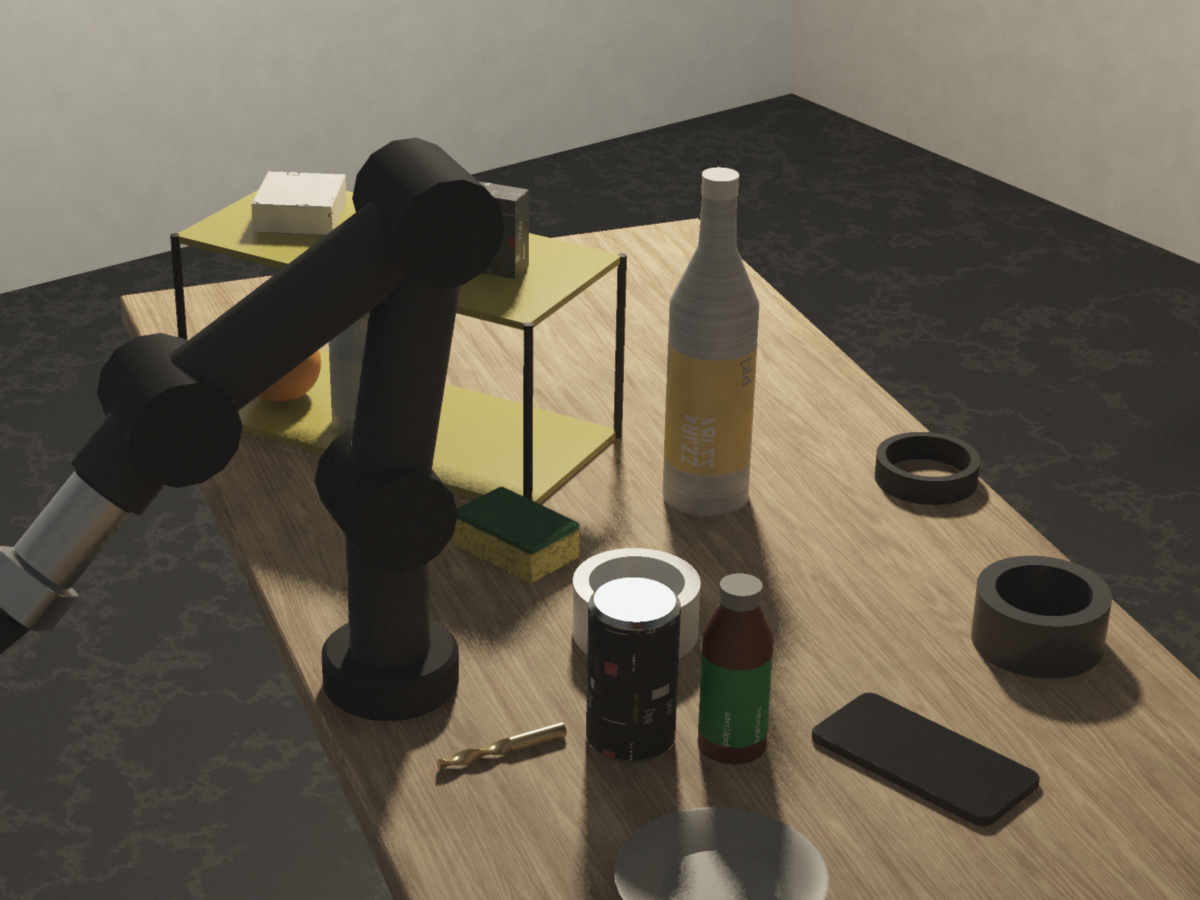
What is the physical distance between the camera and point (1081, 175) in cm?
463.6

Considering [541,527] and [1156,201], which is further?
[1156,201]

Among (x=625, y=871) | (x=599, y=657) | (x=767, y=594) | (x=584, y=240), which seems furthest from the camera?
(x=584, y=240)

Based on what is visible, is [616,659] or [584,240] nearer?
[616,659]

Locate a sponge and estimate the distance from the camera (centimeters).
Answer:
(516, 534), 185.0 centimeters

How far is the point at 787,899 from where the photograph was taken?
1.49m

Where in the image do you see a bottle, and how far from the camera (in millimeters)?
(736, 674), 1597 millimeters

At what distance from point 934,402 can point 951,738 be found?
228.6 cm

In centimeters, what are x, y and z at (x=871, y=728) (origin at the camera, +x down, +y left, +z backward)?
(20.6, -20.1, -166.3)

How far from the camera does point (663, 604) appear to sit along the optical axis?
1.60 m

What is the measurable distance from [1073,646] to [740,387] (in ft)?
1.19

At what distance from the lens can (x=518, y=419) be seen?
208.7 cm

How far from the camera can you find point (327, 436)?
2.05 meters

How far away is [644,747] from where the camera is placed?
1.62 metres

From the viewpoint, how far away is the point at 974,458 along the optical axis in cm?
200.1

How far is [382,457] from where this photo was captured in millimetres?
1592

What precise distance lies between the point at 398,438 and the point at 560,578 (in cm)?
31.3

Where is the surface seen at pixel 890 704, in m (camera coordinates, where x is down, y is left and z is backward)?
(0.191, -0.218, -1.691)

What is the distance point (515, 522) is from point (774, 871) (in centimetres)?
45.3
